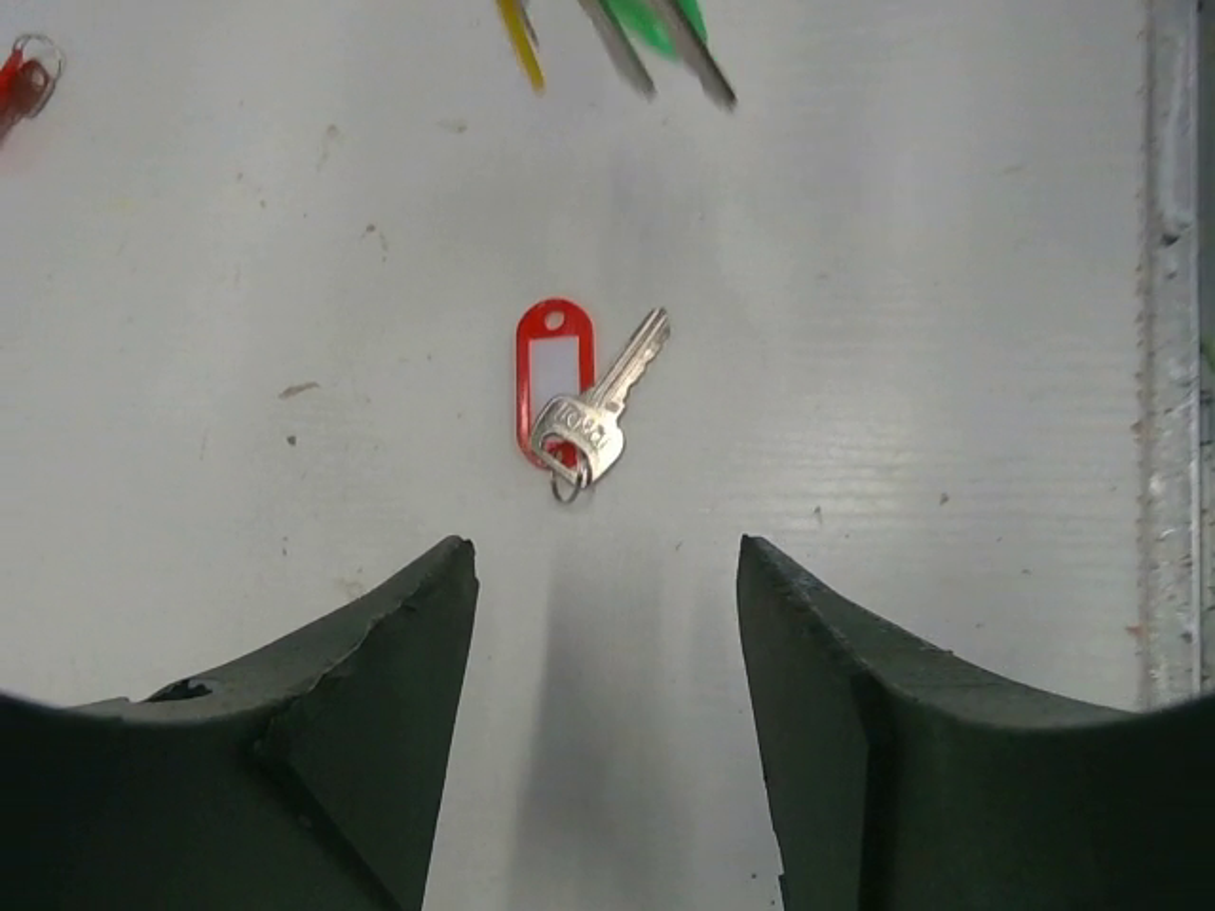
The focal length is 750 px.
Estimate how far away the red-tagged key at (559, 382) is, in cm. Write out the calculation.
Physical span: about 2.2 cm
Opposite edges: (517, 382), (593, 382)
Apparent span = 593 - 517 = 76 px
Distance = focal length * physical span / apparent span = 750 * 2.2 / 76 = 21.7 cm
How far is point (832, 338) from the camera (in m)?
0.189
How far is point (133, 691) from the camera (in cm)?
24.1
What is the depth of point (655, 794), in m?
0.186
